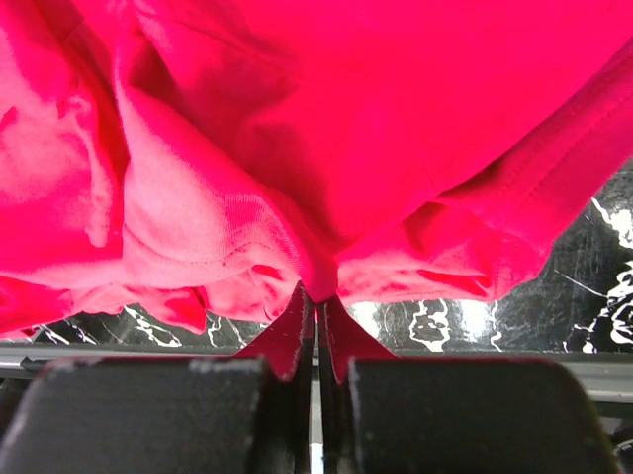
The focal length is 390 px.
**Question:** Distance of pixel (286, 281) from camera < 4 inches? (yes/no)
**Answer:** no

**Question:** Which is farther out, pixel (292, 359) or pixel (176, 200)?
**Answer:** pixel (176, 200)

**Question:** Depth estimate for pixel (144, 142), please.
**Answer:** 5.0 inches

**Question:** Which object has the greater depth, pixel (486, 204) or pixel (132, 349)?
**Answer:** pixel (132, 349)

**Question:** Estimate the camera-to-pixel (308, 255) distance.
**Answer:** 5.1 inches

